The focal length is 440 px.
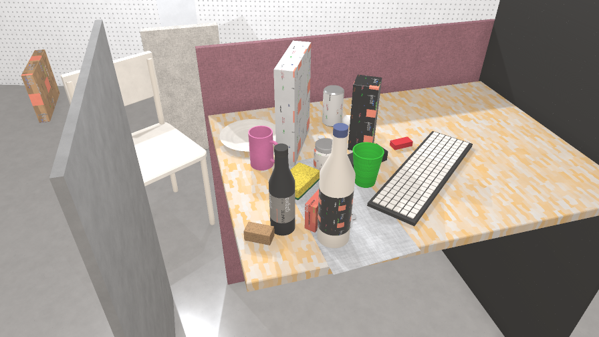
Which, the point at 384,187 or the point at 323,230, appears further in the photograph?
the point at 384,187

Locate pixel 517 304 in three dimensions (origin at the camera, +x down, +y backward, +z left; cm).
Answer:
(53.5, -174.6, -85.6)

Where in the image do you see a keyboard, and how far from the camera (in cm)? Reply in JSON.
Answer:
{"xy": [420, 178], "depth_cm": 120.9}

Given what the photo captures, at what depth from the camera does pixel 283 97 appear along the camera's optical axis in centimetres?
115.6

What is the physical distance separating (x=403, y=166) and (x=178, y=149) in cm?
126.2

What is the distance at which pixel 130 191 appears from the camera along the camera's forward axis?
4.204 ft

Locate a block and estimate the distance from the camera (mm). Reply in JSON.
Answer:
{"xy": [401, 143], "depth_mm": 1349}

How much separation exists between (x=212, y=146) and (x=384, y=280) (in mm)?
1054

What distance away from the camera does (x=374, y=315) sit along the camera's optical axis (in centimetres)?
193.4

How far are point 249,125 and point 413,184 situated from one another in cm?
56.3

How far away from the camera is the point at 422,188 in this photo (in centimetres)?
117.1

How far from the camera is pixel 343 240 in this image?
1.014 metres

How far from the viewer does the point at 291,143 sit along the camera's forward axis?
4.047 feet

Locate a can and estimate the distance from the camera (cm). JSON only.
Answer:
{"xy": [332, 105], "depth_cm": 140.8}

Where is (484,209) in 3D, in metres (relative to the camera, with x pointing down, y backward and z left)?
(0.105, -1.133, -0.472)

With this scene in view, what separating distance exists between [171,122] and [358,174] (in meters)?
1.903

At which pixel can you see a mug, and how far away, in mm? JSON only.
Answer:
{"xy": [261, 148], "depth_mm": 1217}

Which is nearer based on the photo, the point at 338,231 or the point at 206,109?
the point at 338,231

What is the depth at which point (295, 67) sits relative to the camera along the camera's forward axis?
1.125 metres

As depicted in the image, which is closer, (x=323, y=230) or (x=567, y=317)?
(x=323, y=230)

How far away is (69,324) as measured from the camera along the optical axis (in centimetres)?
188.9
